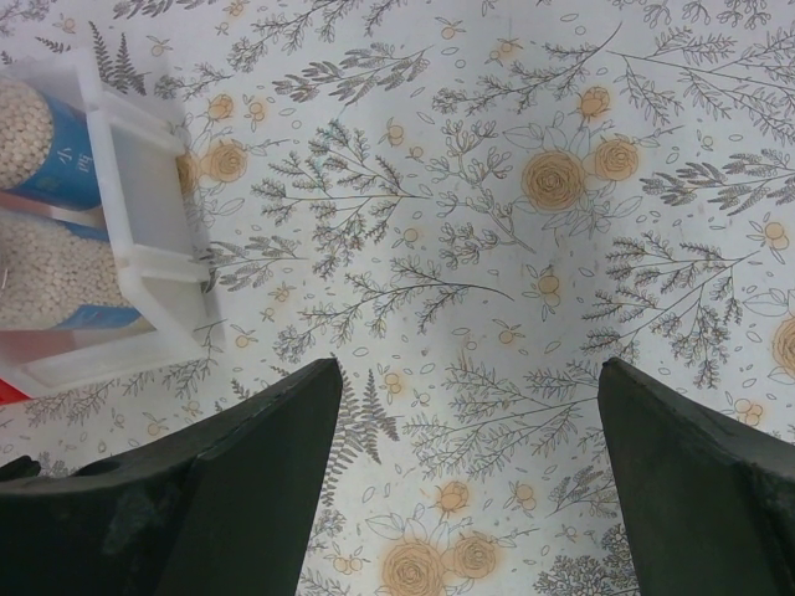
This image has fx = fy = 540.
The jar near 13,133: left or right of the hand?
left
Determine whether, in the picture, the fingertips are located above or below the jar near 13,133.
below
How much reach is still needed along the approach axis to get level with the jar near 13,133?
0.148m
